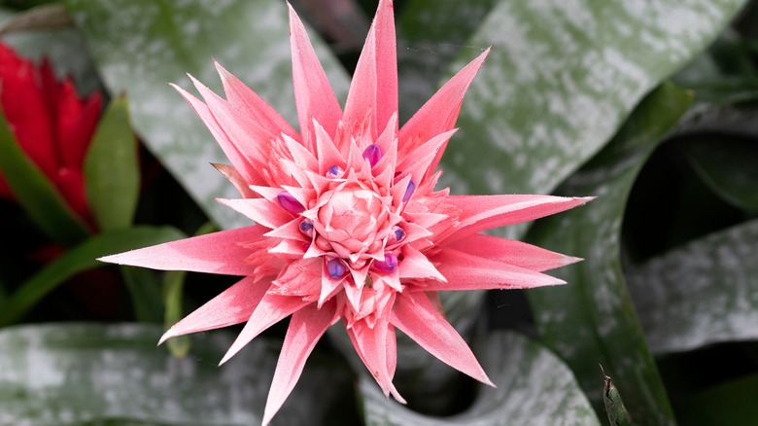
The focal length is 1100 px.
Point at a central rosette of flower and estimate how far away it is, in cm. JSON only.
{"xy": [352, 223], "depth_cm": 35.9}
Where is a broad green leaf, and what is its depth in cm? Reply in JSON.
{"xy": [113, 168], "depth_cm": 53.6}
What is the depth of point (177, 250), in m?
0.370
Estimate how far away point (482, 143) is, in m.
0.518
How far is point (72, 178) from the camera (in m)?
0.564
